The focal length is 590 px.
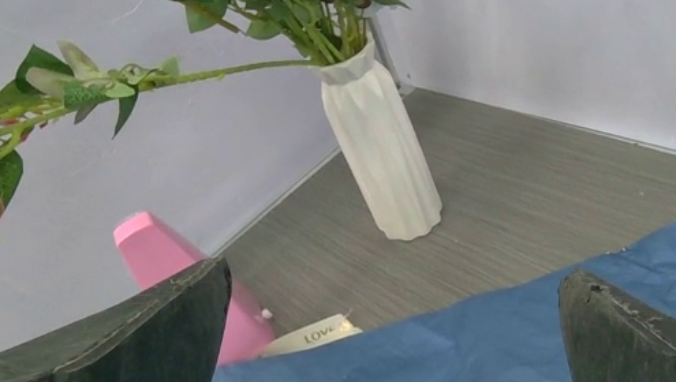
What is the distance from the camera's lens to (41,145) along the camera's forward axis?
28.86 inches

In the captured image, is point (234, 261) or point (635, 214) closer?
point (635, 214)

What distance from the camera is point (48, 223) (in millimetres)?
761

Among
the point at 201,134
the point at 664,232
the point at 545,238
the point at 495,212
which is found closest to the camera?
the point at 664,232

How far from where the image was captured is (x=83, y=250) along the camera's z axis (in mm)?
797

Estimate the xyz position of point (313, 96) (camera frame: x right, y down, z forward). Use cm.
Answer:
(-3.6, -14.8, 94.3)

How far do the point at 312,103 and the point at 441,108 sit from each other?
0.206 meters

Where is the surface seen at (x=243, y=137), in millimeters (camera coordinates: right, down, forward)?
(-135, -78, 891)

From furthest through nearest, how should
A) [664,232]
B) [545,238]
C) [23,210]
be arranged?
1. [23,210]
2. [545,238]
3. [664,232]

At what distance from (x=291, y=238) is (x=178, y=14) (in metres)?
0.320

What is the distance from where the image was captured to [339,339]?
2.024 ft

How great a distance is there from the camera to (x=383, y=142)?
613 mm

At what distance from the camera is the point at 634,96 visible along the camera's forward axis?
65.4 cm

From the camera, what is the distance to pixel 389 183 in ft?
2.119

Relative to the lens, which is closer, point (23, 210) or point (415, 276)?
point (415, 276)

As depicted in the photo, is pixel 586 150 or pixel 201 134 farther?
pixel 201 134

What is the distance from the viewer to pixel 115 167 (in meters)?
0.792

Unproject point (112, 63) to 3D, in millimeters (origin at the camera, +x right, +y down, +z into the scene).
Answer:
(-271, -155, 756)

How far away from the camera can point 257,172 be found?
3.020ft

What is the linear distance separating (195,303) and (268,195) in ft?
2.496

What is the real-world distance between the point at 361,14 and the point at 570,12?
0.894ft

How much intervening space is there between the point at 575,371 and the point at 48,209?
0.746 meters

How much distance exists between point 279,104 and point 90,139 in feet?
0.885
